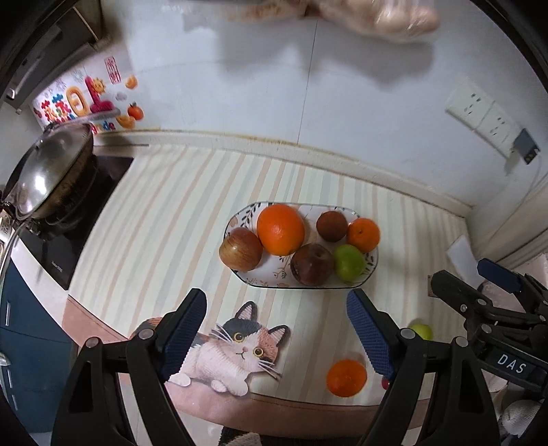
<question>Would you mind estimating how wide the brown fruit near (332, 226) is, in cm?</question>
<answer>5.4cm.</answer>
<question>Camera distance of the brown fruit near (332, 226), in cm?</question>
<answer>34.6cm.</answer>
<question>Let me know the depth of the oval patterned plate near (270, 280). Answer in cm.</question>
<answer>33.7cm.</answer>
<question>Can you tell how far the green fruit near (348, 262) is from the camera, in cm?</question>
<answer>31.4cm.</answer>
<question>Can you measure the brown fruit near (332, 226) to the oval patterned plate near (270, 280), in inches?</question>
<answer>5.4in.</answer>
